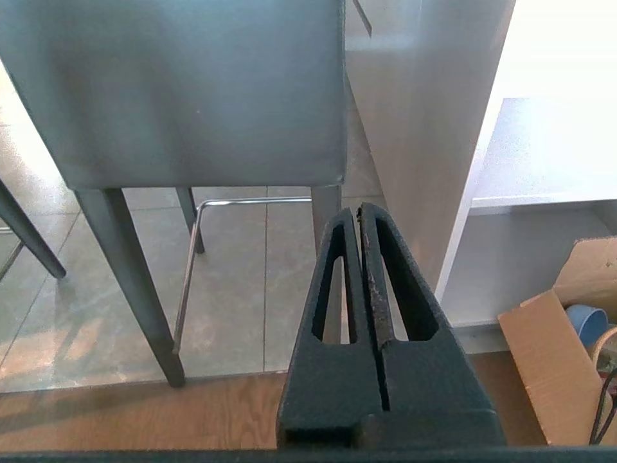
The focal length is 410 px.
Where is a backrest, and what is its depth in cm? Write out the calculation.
Location: (180, 92)
Opposite edges: (19, 94), (344, 94)
Size in pixels = 344 - 19 = 325 px
True size ~ 36.2 cm
Distance = focal length * true size / size in pixels = 410 * 36.2 / 325 = 45.7 cm
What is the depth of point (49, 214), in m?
1.29
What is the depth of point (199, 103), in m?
0.46
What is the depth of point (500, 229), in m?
1.06
